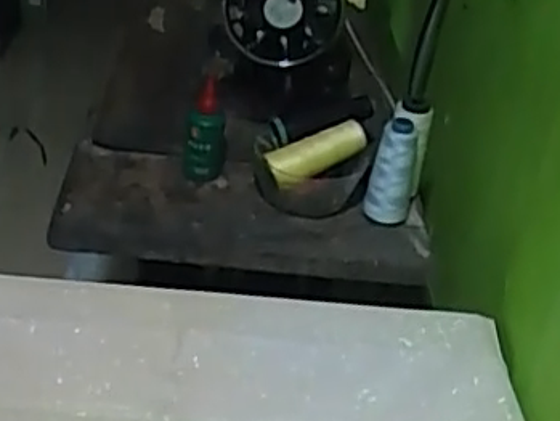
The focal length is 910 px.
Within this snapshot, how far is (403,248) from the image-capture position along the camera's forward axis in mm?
920

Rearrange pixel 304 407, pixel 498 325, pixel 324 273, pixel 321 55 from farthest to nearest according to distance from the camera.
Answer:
1. pixel 321 55
2. pixel 324 273
3. pixel 498 325
4. pixel 304 407

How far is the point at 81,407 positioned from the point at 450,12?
62.0cm

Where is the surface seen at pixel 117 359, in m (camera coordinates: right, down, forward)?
(-0.132, 0.121, 0.738)

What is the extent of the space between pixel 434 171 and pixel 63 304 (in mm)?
545

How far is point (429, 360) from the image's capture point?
769 mm

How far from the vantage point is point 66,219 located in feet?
3.01

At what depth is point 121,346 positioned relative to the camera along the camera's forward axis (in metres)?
0.75

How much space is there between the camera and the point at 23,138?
2401mm

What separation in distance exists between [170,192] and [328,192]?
0.16 metres

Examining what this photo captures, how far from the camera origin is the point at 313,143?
3.053 ft

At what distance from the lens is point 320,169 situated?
37.51 inches

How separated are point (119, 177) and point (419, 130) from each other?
320 millimetres

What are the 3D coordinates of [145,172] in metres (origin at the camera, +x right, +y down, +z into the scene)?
(-0.144, -0.040, 0.964)

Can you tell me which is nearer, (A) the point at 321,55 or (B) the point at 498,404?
(B) the point at 498,404

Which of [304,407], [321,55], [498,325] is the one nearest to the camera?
[304,407]

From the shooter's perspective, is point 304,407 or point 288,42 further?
point 288,42

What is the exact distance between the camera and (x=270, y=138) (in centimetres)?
95.7

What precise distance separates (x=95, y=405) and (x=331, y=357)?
0.20 metres

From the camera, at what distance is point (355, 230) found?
94.2 cm

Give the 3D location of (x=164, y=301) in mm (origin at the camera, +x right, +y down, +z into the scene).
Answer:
(-101, 79, 792)

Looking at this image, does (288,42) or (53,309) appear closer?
(53,309)

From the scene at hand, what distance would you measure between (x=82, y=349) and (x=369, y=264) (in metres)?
0.31
